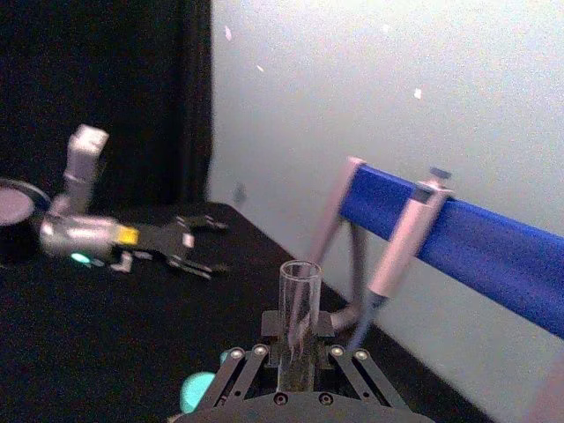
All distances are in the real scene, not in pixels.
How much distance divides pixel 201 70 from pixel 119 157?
338mm

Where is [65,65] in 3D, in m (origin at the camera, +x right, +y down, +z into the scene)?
(-0.516, -0.352, 0.827)

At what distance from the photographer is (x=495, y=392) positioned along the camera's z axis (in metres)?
0.421

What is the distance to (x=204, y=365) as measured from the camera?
44.3 centimetres

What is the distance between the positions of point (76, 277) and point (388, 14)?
64.7cm

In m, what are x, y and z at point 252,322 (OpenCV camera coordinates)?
(-0.042, 0.170, 0.535)

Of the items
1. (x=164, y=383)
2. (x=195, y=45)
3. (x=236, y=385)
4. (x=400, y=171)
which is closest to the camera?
(x=236, y=385)

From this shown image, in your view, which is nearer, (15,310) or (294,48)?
(15,310)

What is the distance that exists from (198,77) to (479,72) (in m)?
0.788

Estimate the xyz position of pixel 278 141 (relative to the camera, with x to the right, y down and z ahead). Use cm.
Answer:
(-0.2, -15.5, 76.7)

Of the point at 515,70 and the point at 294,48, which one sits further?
the point at 294,48

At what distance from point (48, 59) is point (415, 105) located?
2.709ft

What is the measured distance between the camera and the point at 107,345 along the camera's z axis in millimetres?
453

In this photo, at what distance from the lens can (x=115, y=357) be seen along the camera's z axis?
1.431 feet

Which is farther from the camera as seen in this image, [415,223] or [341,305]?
[341,305]

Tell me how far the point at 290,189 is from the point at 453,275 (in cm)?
46.2

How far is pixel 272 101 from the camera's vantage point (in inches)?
30.28

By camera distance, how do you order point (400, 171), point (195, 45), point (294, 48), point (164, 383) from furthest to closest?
point (195, 45)
point (294, 48)
point (400, 171)
point (164, 383)

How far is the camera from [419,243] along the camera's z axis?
339 millimetres

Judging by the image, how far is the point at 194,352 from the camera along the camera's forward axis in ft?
1.514

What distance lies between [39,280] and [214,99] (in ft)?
2.187

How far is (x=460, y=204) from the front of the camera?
32.7 cm

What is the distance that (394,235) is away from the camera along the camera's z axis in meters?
0.341
